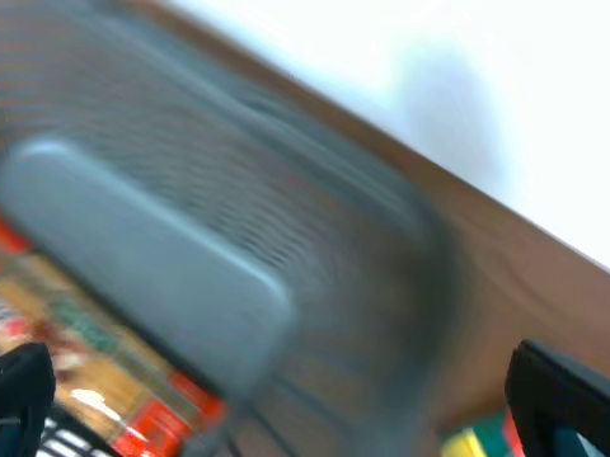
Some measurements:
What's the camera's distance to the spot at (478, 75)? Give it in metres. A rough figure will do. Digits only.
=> 0.44
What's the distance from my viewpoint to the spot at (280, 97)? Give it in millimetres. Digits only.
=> 561
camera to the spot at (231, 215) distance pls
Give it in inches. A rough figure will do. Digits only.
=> 19
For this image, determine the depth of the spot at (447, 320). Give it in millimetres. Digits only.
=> 540
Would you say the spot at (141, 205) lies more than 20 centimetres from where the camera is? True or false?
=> True.
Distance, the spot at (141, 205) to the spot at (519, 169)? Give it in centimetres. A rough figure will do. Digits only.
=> 46
